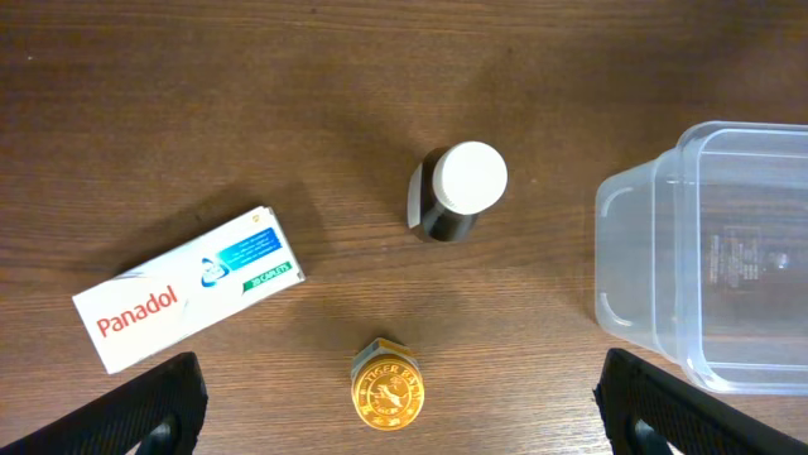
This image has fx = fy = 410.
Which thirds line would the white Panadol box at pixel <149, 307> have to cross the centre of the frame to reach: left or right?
Right

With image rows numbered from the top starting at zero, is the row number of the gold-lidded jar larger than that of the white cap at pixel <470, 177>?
Yes

